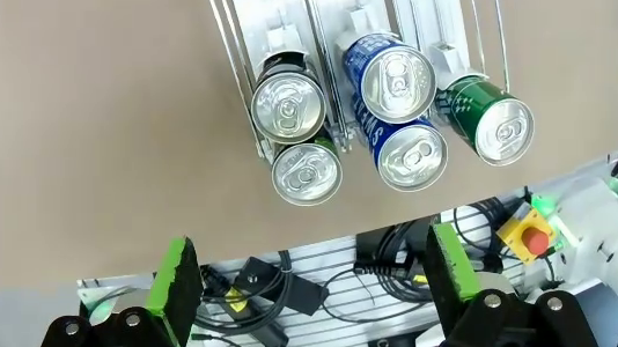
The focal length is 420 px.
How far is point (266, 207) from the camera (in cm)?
46.0
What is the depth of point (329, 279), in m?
0.671
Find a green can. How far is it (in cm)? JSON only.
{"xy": [486, 117], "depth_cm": 27.2}
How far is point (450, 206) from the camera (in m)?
0.458
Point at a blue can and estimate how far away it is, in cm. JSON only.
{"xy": [389, 73], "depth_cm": 26.5}
